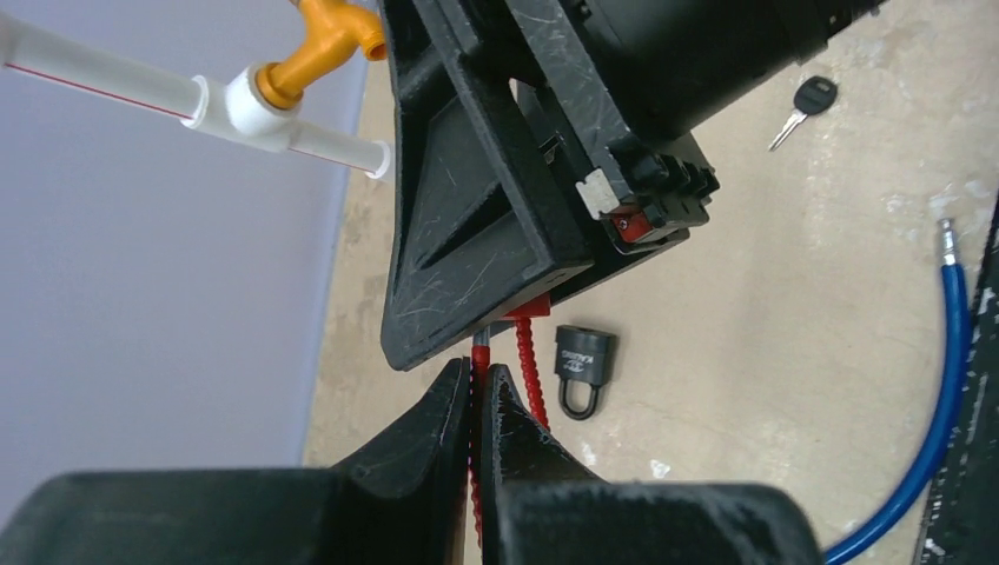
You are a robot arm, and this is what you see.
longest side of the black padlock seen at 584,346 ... 9 centimetres
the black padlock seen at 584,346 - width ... 5 centimetres
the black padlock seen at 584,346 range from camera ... 47 centimetres
